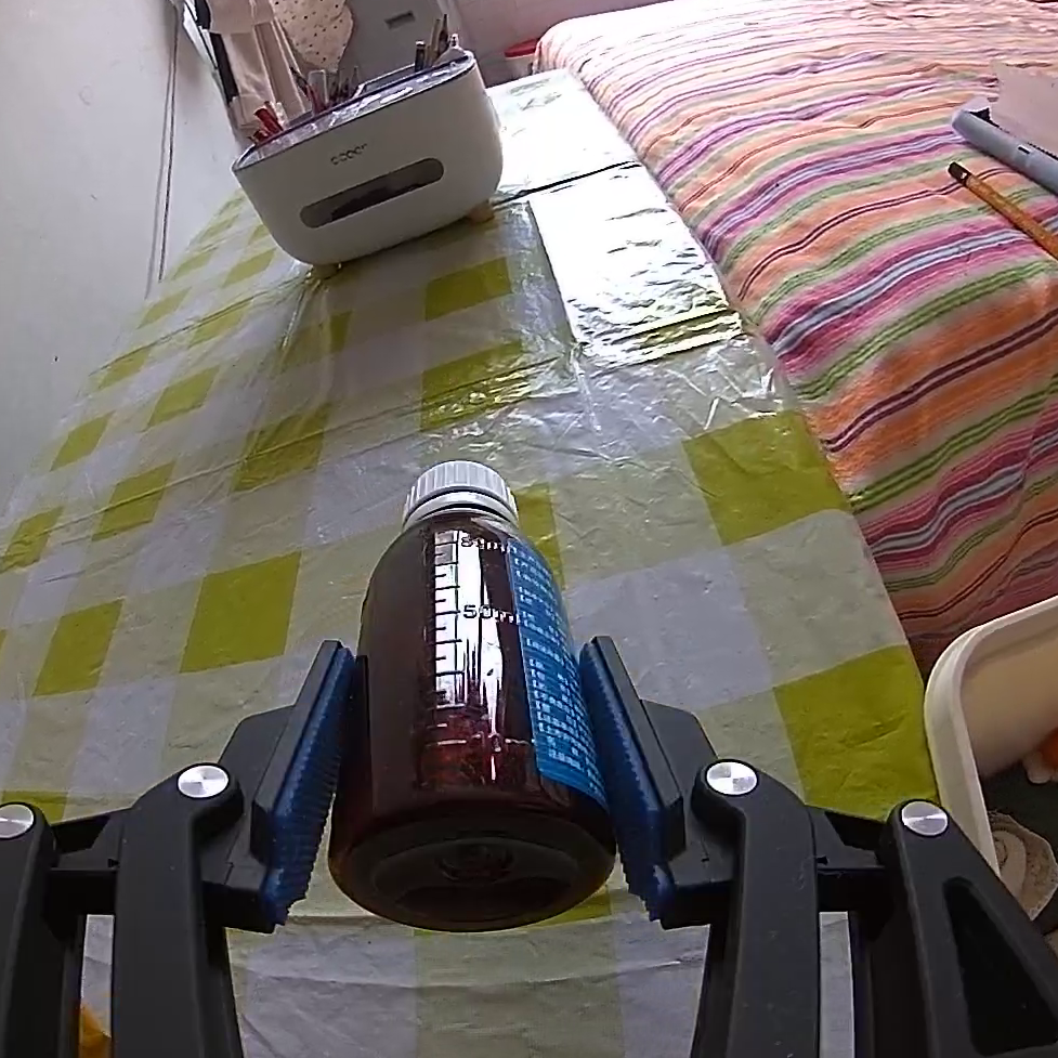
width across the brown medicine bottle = 3.9cm
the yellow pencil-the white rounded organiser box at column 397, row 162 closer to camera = the yellow pencil
